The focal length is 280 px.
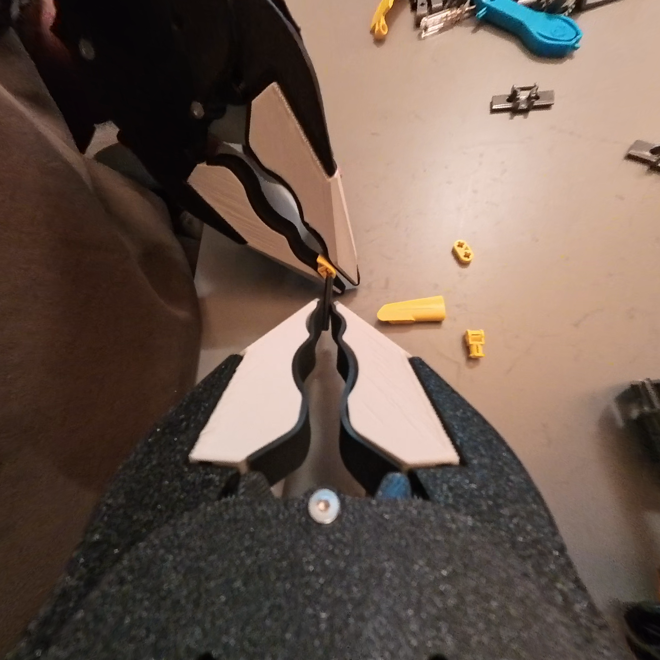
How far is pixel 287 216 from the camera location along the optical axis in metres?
0.177

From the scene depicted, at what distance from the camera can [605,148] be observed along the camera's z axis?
0.174m

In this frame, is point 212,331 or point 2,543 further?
point 212,331

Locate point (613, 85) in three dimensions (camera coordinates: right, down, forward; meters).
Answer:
(0.188, -0.163, 0.184)

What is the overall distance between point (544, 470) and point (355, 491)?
0.094m

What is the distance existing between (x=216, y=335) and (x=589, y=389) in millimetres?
220

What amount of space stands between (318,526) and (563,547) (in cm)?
4.5

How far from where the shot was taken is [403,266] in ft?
0.590

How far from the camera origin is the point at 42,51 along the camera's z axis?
0.634 ft

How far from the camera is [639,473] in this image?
0.129m

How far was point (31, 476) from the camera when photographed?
0.119m

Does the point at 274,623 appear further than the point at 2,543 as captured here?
No

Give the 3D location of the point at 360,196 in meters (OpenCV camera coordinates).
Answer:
(0.022, -0.097, 0.200)

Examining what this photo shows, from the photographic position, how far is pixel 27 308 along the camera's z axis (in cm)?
12.4

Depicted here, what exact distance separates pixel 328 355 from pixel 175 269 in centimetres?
12.7

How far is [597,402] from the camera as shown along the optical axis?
0.140 m

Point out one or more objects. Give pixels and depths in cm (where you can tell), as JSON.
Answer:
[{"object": "black pin", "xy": [327, 298]}, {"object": "tabletop", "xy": [500, 200], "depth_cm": 17.9}]

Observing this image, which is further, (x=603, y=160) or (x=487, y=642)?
(x=603, y=160)
